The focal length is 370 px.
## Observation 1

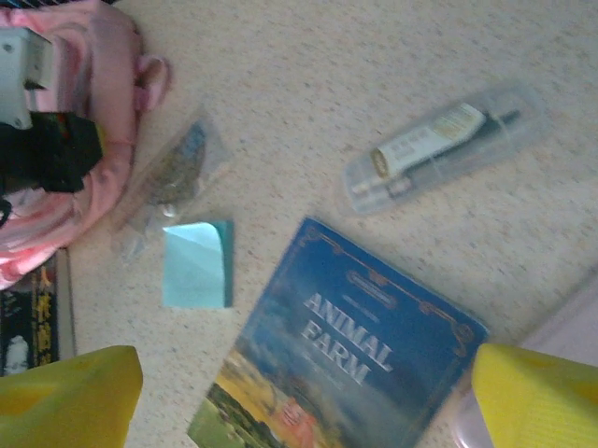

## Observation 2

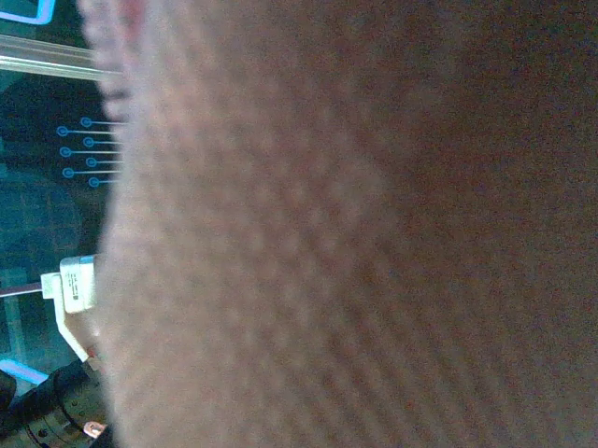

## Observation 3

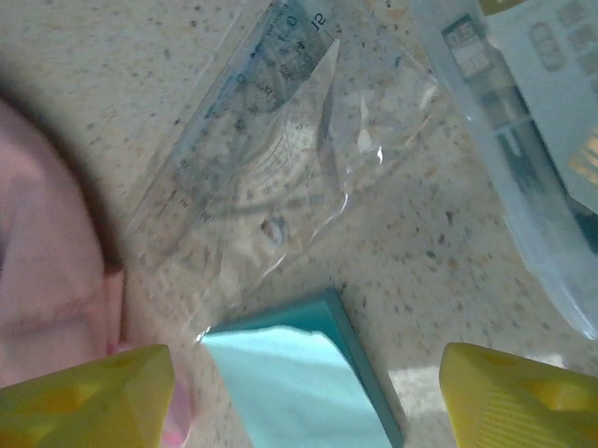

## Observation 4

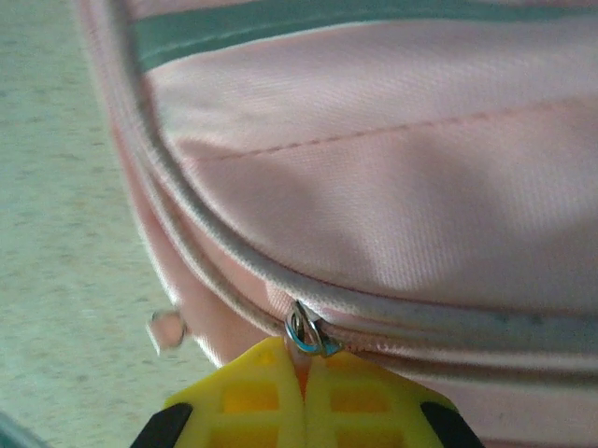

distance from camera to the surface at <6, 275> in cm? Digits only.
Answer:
22.6
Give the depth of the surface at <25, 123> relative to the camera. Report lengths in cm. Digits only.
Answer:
20.6
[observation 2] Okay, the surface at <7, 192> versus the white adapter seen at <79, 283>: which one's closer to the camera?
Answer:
white adapter seen at <79, 283>
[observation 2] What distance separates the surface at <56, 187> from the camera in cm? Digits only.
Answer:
63.2
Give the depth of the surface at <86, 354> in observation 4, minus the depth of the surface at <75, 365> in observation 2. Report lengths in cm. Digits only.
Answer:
-4.8
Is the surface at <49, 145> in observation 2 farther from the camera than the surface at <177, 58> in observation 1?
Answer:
Yes
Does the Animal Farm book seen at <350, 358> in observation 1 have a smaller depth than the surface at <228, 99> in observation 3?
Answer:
No
